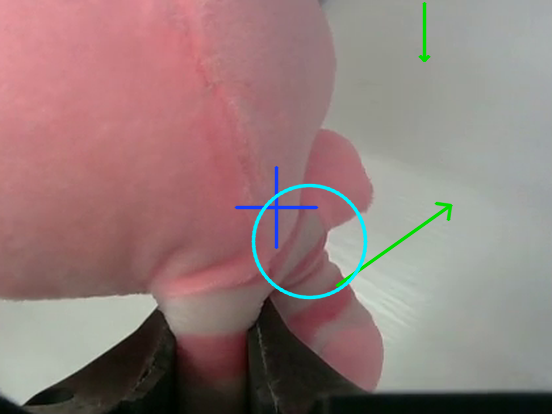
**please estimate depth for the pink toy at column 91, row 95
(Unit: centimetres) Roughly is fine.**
approximately 9 cm

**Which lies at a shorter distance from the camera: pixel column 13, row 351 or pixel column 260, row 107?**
pixel column 260, row 107

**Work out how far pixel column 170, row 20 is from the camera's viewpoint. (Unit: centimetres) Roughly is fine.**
approximately 9 cm

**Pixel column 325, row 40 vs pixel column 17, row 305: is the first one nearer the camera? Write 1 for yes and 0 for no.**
1

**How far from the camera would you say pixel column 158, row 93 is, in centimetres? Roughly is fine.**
approximately 9 cm

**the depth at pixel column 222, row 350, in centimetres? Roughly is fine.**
approximately 10 cm

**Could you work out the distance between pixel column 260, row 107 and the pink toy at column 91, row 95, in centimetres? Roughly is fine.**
approximately 3 cm

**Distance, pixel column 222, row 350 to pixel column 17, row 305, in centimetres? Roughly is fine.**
approximately 49 cm

